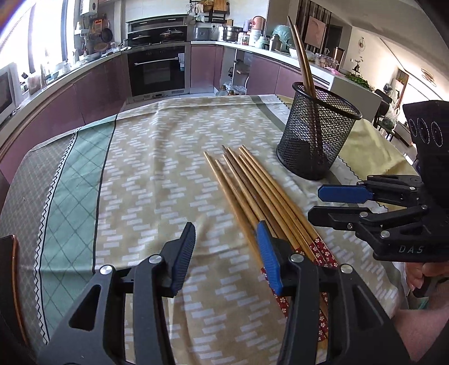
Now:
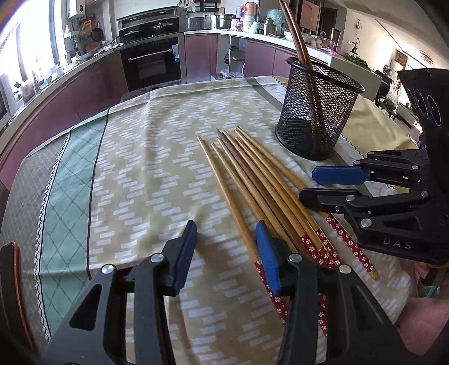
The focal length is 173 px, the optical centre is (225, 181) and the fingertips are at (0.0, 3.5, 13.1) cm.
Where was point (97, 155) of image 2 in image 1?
[105, 159]
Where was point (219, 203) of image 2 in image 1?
[223, 216]
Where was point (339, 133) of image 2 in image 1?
[335, 155]
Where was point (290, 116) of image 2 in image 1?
[291, 137]
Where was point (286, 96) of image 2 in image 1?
[289, 119]
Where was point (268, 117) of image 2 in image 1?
[270, 137]
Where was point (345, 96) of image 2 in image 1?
[343, 122]
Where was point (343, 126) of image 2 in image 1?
[339, 149]
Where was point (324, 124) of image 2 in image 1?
[322, 147]
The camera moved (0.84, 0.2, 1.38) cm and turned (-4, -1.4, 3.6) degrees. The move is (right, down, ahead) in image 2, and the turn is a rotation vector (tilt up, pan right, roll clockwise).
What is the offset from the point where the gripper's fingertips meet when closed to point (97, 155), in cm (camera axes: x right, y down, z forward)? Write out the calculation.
Match in image 1: (105, 159)
Lens distortion: too large to triangulate
Depth ≈ 17.7 cm
Right of the camera ≈ -16.6 cm
Down from the camera ≈ -3.5 cm
From the fingertips = (right, down, depth) - fingertips = (-16.6, -3.5, 17.7) - (0.0, 3.5, 13.1) = (-16.6, -7.0, 4.6) cm
Between the fingers? no
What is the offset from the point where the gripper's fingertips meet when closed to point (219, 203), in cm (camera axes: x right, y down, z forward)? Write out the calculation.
Match in image 1: (223, 216)
Lens distortion: small
With the camera's turn undone = (223, 216) rotated by (4, 1.4, -3.6) degrees = (229, 204)
Shift in x = 229 - 219 = 10 px
Pixels from centre = 229 - 225 = 4 px
Depth = (focal length * move right - pixels from centre * move ahead) / shift = (173 * 0.84 - 4 * 1.38) / 10 = (145.32 - 5.52) / 10 = 139.8 / 10 = 14.0 cm
Right of the camera = (x - centre x) * depth / focal length = (219 - 225) * 14.0 / 173 = -0.5 cm
Down from the camera = (y - centre y) * depth / focal length = (203 - 181) * 14.0 / 173 = 1.8 cm
From the fingertips = (right, down, depth) - fingertips = (-0.5, 1.8, 14.0) - (0.0, 3.5, 13.1) = (-0.5, -1.7, 0.9) cm
Between the fingers? maybe
